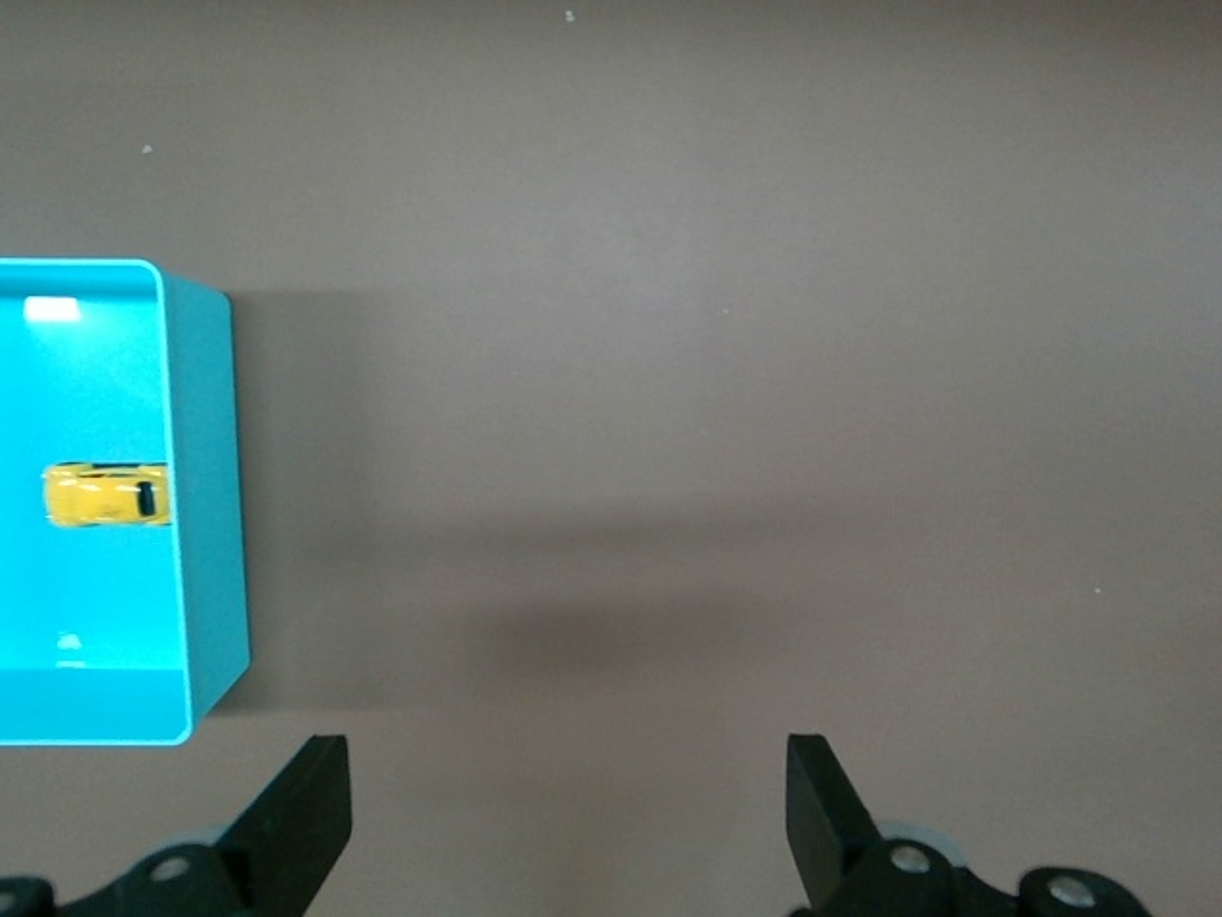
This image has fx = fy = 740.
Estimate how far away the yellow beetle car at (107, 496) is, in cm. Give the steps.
Actual size ≈ 4.5 cm
Edges: (107, 465), (107, 524)
Size in pixels = 524 - 465 = 59 px
Distance = focal length * actual size / size in pixels = 740 * 4.5 / 59 = 56.4 cm
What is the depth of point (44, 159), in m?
0.542
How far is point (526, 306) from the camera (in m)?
0.558
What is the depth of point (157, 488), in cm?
55.3
